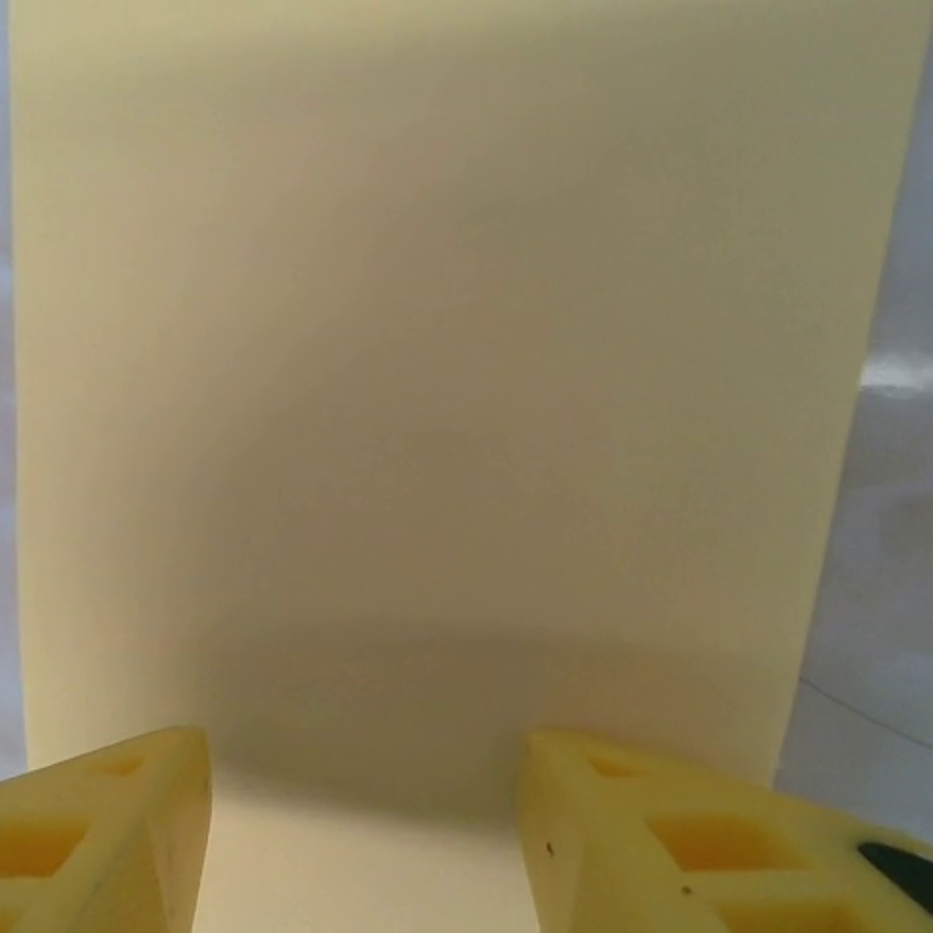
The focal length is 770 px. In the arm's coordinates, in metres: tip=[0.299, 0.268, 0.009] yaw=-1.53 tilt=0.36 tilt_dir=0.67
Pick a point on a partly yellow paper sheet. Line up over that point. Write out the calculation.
Partly yellow paper sheet: pixel (444, 319)
Where the gripper would land: (374, 751)
Gap right in the picture: about 0.008 m
Gap up in the picture: about 0.054 m
Picture right, in the arm's axes = (cos(yaw), sin(yaw)) = (cos(-1.53), sin(-1.53)) = (0.041, -0.999)
Picture up, in the arm's axes = (-sin(yaw), cos(yaw)) = (0.999, 0.041)
Move = gap right * picture right + gap up * picture up = 0.008 * (0.041, -0.999) + 0.054 * (0.999, 0.041) = (0.054, -0.006) m
Target = tip + move = (0.299, 0.268) + (0.054, -0.006) = (0.353, 0.262) m
Distance to move = sqrt(0.054^2 + (-0.006)^2) = 0.054 m
Lined up before the move (within 0.02 m)? 0.054 >= 0.02, so no
